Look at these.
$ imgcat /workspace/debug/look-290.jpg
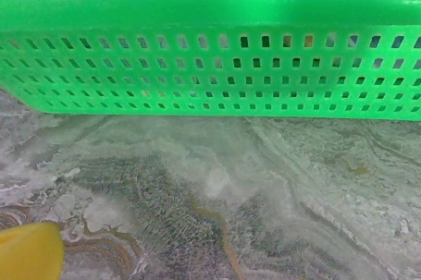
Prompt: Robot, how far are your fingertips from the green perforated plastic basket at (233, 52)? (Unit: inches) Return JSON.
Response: {"value_in": 2.6}

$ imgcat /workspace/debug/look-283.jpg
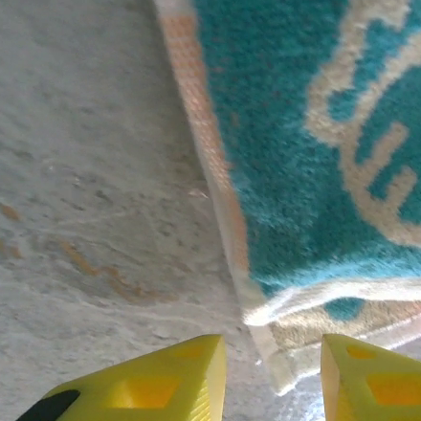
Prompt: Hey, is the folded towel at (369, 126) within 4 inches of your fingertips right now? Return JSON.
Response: {"value": true}

